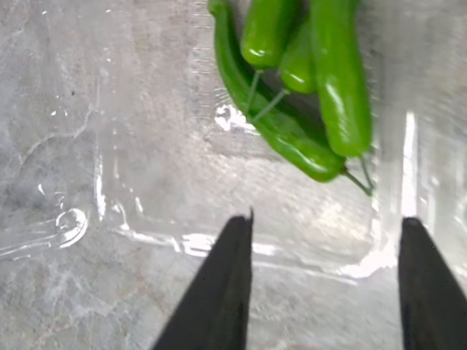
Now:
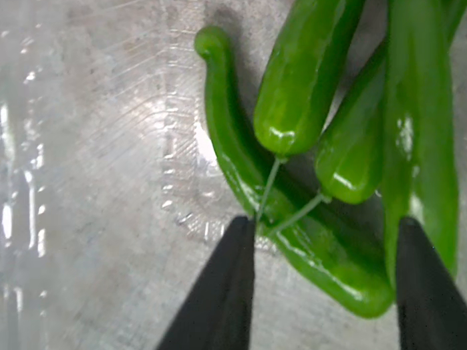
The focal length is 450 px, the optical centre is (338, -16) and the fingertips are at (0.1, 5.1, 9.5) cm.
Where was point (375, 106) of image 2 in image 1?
[313, 28]
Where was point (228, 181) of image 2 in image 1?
[234, 101]
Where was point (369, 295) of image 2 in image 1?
[320, 161]
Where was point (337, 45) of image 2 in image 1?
out of view
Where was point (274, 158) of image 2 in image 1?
[254, 70]
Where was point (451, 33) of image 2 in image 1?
out of view
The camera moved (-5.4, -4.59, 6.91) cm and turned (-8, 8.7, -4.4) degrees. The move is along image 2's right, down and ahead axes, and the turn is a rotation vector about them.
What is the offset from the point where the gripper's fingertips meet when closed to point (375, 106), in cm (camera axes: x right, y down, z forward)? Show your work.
In image 1: (313, 28)
Lens distortion: small
Without the rotation = (313, 28) rotated by (8, -8.7, 4.4) degrees = (243, -40)
Disparity in y = -40 - 106 = -146 px
Pixels from centre = -40 - (-16) = -24 px
Depth = (focal length * move down - pixels from centre * move ahead) / disparity = (450 * (-4.59) - (-24) * 6.91) / (-146) = (-2065.5 - (-165.84)) / (-146) = -1899.66 / (-146) = 13.0 cm
Right of the camera ≈ 1.1 cm
Down from the camera ≈ 3.3 cm
Offset = (right, down, depth) - fingertips = (1.1, 3.3, 13.0) - (0.1, 5.1, 9.5) = (1.0, -1.8, 3.5) cm
Would closing now pinch that exact spot? no
